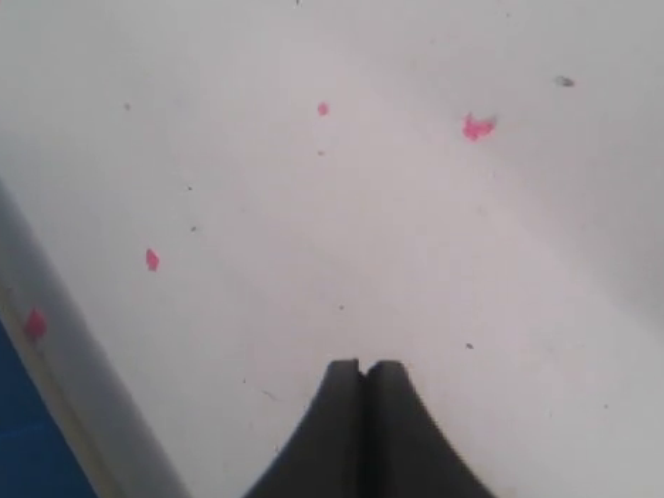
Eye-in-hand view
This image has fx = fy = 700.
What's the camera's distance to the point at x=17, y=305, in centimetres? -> 32.7 centimetres
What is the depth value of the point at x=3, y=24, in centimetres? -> 33.1 centimetres
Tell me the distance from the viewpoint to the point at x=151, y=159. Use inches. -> 10.8 inches
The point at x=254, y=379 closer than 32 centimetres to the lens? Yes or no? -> Yes
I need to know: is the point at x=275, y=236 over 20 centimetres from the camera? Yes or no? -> Yes
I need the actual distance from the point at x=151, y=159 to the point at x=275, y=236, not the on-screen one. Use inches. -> 2.7 inches
